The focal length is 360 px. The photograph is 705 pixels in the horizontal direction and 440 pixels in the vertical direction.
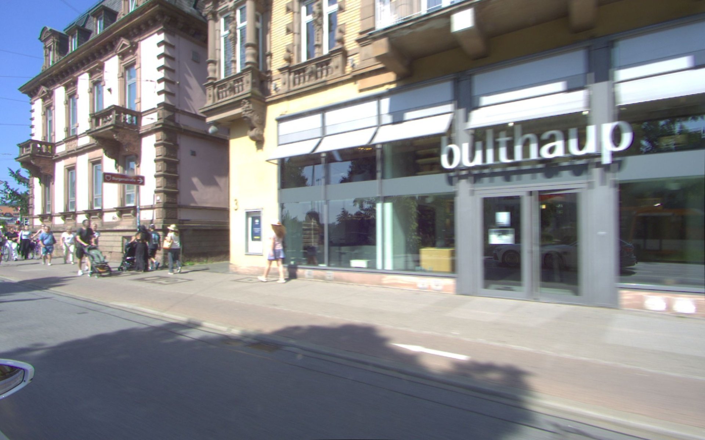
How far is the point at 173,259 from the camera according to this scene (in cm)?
1215

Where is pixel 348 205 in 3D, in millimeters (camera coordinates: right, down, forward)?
(-172, -829, 14649)

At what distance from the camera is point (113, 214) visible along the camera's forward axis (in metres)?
17.3

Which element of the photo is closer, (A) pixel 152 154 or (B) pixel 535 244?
(B) pixel 535 244

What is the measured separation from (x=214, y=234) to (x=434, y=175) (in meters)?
11.6

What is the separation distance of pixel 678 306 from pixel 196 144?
1668 centimetres

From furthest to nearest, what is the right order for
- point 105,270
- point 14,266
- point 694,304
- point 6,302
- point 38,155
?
point 38,155 > point 14,266 > point 105,270 > point 6,302 > point 694,304

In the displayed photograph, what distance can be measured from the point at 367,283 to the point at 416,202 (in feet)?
9.52

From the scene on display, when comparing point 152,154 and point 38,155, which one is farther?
point 38,155

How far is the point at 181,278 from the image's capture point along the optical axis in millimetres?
10989

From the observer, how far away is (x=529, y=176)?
7.21 meters

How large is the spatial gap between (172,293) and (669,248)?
12.8m

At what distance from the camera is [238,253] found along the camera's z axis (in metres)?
12.2

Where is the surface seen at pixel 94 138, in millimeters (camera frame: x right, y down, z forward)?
(-13272, -4348, 18489)

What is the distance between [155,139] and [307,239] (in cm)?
908

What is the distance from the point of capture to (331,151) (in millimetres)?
9020

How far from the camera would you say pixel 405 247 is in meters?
9.80

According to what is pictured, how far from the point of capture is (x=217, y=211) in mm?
16969

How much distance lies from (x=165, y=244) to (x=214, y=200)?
204 inches

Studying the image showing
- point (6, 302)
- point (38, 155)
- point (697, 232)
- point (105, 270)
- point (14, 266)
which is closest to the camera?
point (6, 302)

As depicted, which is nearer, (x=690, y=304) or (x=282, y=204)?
(x=690, y=304)

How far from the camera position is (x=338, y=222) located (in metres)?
16.7

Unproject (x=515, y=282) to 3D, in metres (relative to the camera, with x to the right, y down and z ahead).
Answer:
(4.47, 1.48, 9.94)
